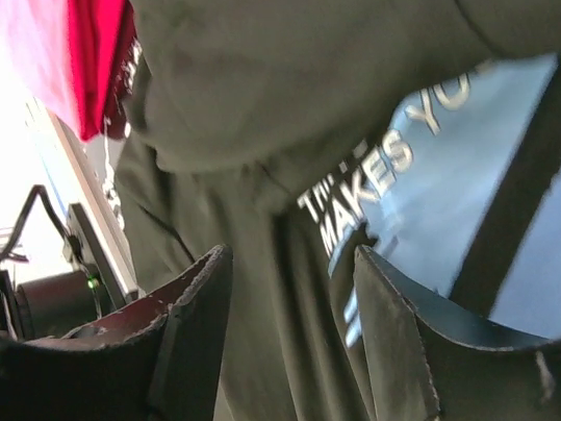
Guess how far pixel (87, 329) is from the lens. ~78 millimeters
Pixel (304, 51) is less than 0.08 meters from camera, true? no
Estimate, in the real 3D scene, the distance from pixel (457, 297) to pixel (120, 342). ~103 millimeters
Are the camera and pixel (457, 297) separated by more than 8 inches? no
